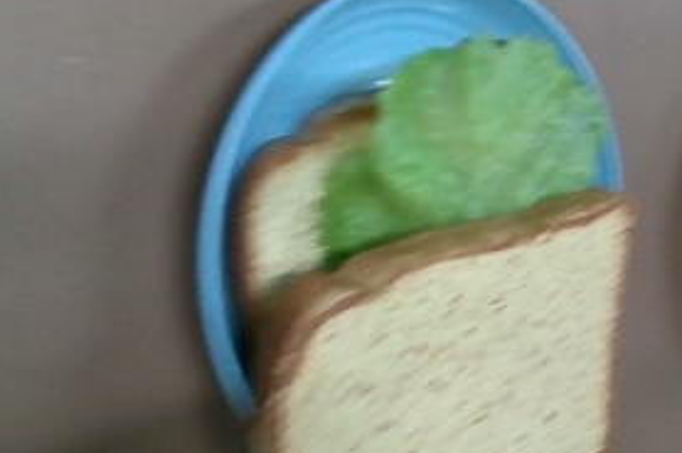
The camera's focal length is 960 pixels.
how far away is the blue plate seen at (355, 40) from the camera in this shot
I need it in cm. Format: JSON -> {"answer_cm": 34.5}
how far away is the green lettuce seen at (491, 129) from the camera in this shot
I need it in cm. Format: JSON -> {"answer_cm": 33.8}
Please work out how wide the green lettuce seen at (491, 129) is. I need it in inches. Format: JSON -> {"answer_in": 2.4}
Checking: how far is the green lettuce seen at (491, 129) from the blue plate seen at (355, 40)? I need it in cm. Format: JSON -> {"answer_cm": 5.9}
